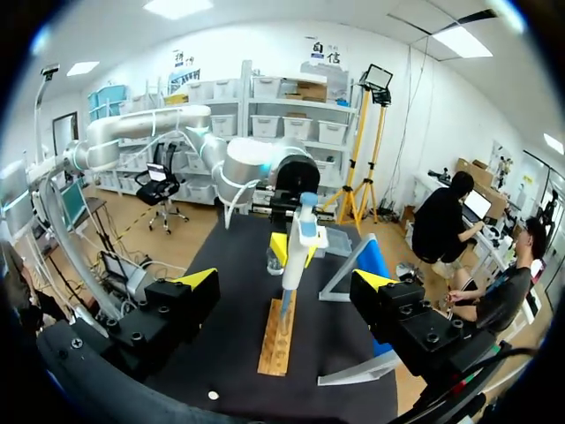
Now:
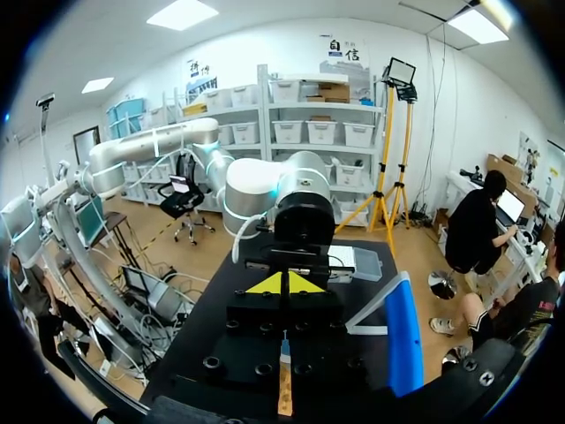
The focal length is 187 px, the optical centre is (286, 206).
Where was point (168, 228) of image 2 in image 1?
[142, 217]
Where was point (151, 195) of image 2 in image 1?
[125, 184]
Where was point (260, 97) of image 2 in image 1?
[241, 91]
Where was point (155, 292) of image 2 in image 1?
[134, 278]
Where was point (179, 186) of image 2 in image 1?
[156, 175]
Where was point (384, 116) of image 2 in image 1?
[357, 116]
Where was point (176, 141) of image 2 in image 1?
[172, 123]
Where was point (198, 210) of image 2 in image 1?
[172, 200]
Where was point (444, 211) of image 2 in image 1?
[411, 208]
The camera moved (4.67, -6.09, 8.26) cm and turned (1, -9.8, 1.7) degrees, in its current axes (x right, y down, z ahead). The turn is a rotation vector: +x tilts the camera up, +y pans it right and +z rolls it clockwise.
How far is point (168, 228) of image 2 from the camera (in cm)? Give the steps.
Same point in image 1: (142, 217)
Lens distortion: too large to triangulate
Depth ≈ 222.5 cm
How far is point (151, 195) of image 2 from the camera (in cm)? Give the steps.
Same point in image 1: (125, 184)
Lens distortion: too large to triangulate
Depth ≈ 271.5 cm
